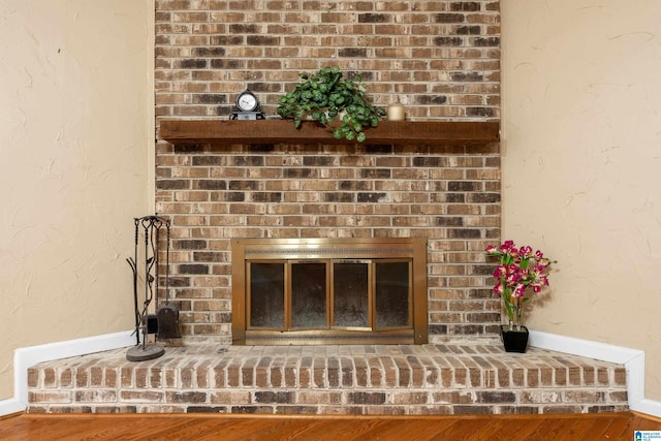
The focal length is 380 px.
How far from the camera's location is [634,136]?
1.80 m

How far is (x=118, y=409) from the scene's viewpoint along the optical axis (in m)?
1.82

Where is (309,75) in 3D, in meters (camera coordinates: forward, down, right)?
(2.24, -0.86, -0.13)

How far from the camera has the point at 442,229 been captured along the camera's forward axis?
226 cm

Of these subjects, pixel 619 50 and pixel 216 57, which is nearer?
pixel 619 50

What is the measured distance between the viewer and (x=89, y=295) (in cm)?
204

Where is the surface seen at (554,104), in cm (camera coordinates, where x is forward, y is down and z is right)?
(207, -64, 123)

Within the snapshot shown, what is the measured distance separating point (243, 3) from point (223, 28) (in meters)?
0.19

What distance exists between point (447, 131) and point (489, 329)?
1.19 meters

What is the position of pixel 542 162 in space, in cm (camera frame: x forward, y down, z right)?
(212, -33, 120)

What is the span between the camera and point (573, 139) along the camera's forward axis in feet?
6.56

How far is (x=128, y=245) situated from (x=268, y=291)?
2.77 feet

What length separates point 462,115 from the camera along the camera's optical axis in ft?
7.45

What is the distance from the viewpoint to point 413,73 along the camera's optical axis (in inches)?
89.3

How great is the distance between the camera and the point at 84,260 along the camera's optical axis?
2014mm

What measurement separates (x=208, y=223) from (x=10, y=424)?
128 centimetres

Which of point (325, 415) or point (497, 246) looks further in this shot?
point (497, 246)

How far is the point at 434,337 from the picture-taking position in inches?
87.6

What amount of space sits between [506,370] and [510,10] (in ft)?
6.67

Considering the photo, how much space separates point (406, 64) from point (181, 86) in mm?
1355
